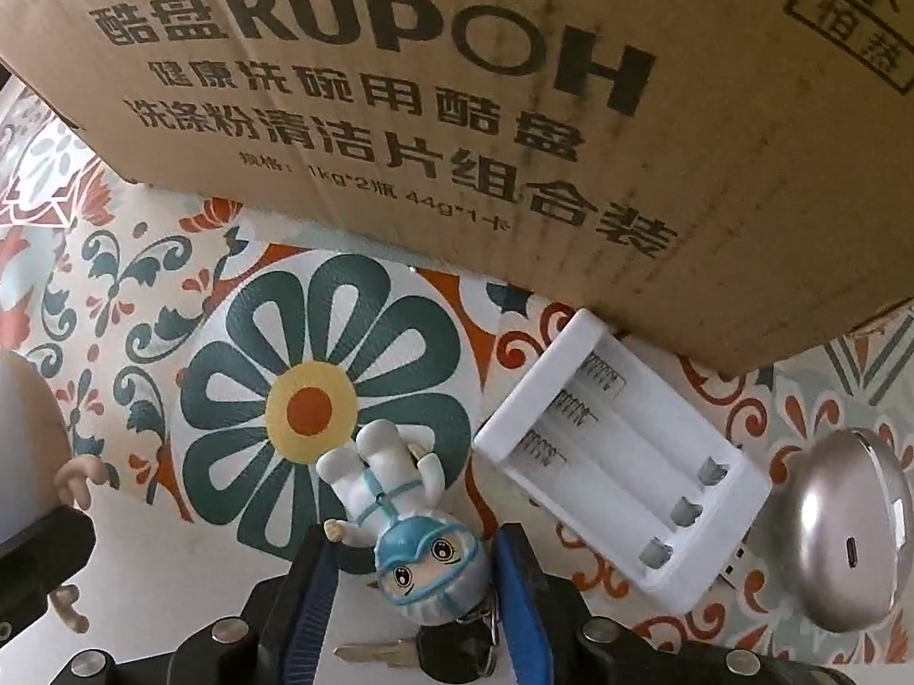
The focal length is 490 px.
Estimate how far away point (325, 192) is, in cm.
11.7
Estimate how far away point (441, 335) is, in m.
0.137
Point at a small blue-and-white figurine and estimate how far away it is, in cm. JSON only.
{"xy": [431, 561], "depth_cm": 10.4}
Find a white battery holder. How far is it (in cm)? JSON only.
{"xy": [594, 435], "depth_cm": 12.1}
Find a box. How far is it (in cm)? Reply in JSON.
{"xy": [722, 109], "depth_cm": 4.2}
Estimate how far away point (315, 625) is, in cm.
9.1
